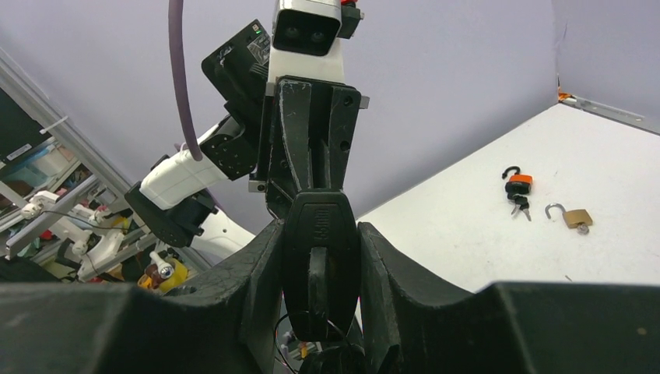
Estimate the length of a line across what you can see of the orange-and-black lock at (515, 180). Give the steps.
Physical size ≈ 5.3 cm
Opposite edges: (505, 184), (530, 176)
Size in pixels = √((530 - 505)² + (184 - 176)²) = 26 px
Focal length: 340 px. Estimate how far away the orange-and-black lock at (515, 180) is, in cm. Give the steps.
Depth = focal length · physical size / size in pixels = 340 · 5.3 / 26 = 69.3 cm
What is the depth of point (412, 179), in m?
0.913
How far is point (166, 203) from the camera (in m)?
0.491
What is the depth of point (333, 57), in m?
0.245
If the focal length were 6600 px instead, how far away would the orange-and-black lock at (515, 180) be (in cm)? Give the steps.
Depth = focal length · physical size / size in pixels = 6600 · 5.3 / 26 = 1345.4 cm
